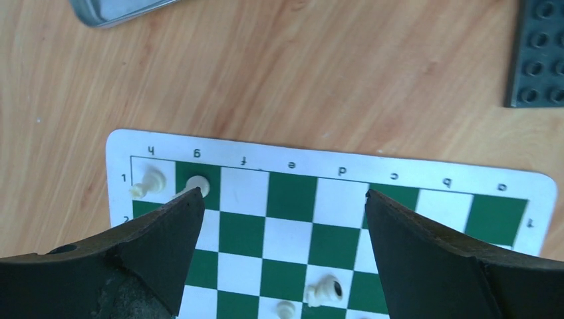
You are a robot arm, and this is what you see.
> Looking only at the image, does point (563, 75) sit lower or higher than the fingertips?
Higher
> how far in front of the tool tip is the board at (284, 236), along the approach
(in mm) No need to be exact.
18 mm
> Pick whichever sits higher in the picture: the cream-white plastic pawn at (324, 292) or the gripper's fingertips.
The gripper's fingertips
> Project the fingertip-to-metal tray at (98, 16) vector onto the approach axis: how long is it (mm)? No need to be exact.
125 mm
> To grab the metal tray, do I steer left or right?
Left
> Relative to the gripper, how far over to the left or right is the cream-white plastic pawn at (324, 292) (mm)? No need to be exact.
32 mm right
